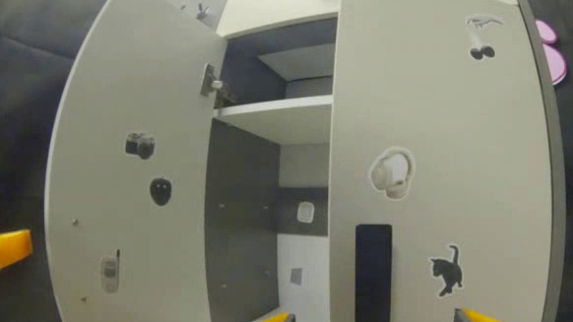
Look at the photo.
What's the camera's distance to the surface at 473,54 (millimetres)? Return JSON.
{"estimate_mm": 279}

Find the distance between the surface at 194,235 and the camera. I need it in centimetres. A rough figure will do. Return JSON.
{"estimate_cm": 43}

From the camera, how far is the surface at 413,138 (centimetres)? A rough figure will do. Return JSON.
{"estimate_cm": 27}

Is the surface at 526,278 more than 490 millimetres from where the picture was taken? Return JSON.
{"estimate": false}

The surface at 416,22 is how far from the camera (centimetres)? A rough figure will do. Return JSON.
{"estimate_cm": 28}

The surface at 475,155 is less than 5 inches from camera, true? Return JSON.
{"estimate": false}

